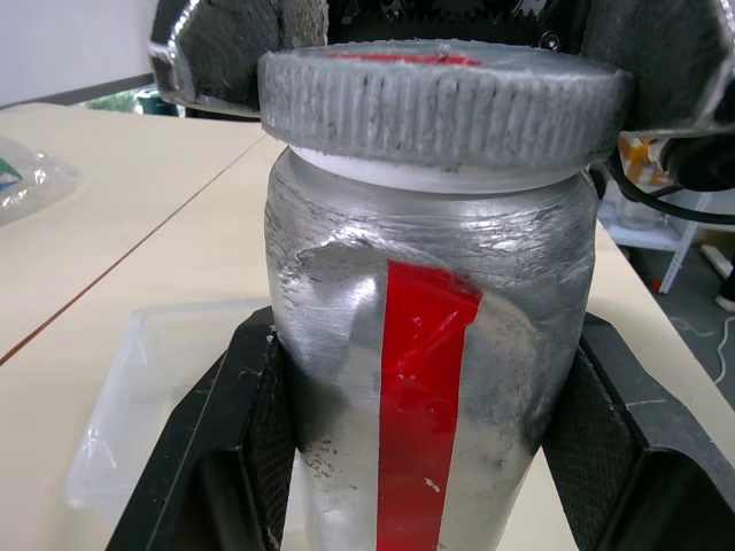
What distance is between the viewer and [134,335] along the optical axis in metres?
0.204

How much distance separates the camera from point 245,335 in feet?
0.247

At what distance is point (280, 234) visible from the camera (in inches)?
2.53

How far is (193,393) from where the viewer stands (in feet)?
0.216

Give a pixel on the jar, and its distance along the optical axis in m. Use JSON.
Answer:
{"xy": [427, 378], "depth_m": 0.062}

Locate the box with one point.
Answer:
(151, 390)

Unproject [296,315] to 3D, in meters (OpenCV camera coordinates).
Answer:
(-0.010, 0.005, 0.065)

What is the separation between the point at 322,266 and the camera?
6.1 centimetres

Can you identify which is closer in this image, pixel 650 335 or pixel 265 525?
pixel 265 525

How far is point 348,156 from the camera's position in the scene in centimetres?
5.5

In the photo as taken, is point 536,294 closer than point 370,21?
Yes

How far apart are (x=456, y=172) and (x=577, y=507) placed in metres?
0.056

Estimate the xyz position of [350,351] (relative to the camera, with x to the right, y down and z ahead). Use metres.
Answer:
(-0.002, 0.010, 0.063)

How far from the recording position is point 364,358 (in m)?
0.063

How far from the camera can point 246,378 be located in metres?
0.067

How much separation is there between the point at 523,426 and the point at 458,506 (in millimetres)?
19

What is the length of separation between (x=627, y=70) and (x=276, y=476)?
8.1 cm

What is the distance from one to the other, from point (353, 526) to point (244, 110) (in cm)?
7.2

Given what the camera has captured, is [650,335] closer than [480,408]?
No
